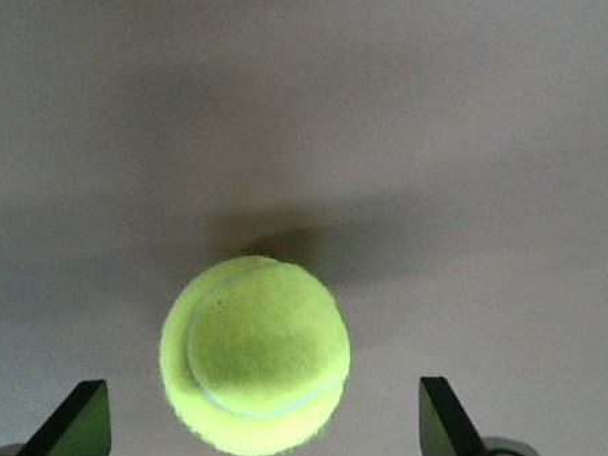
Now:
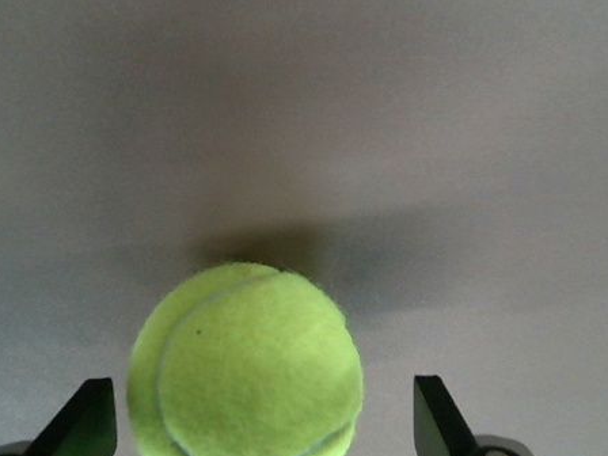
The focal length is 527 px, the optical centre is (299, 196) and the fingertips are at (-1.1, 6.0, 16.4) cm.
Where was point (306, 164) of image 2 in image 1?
[310, 165]
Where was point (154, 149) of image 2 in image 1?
[179, 160]
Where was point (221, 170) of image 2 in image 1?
[236, 176]
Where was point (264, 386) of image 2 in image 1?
[270, 343]
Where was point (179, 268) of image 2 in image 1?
[200, 261]
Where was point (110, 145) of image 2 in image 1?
[143, 158]
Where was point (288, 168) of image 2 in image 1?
[292, 173]
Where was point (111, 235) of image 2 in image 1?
[144, 233]
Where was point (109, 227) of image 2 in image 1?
[141, 226]
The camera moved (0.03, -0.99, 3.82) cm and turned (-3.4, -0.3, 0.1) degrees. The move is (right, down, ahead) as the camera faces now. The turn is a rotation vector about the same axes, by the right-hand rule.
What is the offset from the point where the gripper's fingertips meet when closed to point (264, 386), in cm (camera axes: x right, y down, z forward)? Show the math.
Match in image 1: (270, 343)
Lens distortion: small
With the camera's turn undone = (270, 343) rotated by (3.4, 0.3, -0.1) degrees = (273, 310)
Shift in y = 310 − 386 = -76 px
Pixels from centre = 310 − 196 = 114 px
Depth = (focal length × move down − pixels from centre × move ahead) ÷ shift = (527 × (-0.99) − 114 × 3.82) ÷ (-76) = (-521.73 − 435.48) ÷ (-76) = -957.21 ÷ (-76) = 12.6 cm
Right of the camera = (x − centre x) × depth ÷ focal length = (264 − 299) × 12.6 ÷ 527 = -0.8 cm
Down from the camera = (y − centre y) × depth ÷ focal length = (386 − 196) × 12.6 ÷ 527 = 4.5 cm
Offset = (right, down, depth) − fingertips = (-0.8, 4.5, 12.6) − (-1.1, 6.0, 16.4) = (0.3, -1.5, -3.8) cm
Would the fingertips close on that exact spot? no
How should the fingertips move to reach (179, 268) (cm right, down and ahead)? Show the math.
Match in image 1: (200, 261)
Lens distortion: small
With the camera's turn undone = (200, 261) rotated by (3.4, 0.3, -0.1) degrees = (203, 230)
Shift in y = 230 − 268 = -38 px
Pixels from centre = 230 − 196 = 34 px
Depth = (focal length × move down − pixels from centre × move ahead) ÷ shift = (527 × (-0.99) − 34 × 3.82) ÷ (-38) = (-521.73 − 129.88) ÷ (-38) = -651.61 ÷ (-38) = 17.1 cm
Right of the camera = (x − centre x) × depth ÷ focal length = (179 − 299) × 17.1 ÷ 527 = -3.9 cm
Down from the camera = (y − centre y) × depth ÷ focal length = (268 − 196) × 17.1 ÷ 527 = 2.3 cm
Offset = (right, down, depth) − fingertips = (-3.9, 2.3, 17.1) − (-1.1, 6.0, 16.4) = (-2.8, -3.7, 0.7) cm
Would the fingertips close on that exact spot? no
